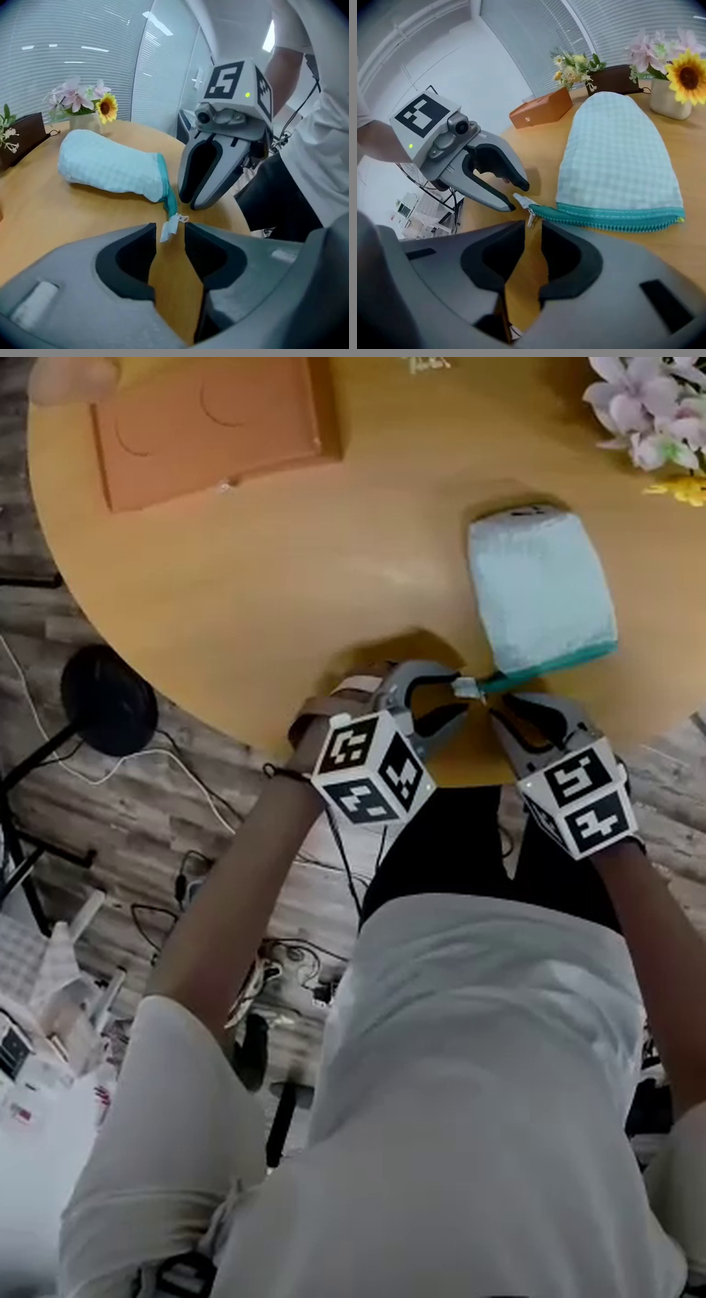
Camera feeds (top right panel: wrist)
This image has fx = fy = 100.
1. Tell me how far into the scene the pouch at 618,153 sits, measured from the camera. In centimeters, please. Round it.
9cm, roughly.
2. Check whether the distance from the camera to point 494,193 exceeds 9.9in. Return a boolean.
False
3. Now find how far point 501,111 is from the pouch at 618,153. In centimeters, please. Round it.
approx 177cm
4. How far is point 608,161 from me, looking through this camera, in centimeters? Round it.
Roughly 10cm from the viewpoint.
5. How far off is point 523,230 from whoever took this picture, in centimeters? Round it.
Point 523,230 sits about 10cm away.
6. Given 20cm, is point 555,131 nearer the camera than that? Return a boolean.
False
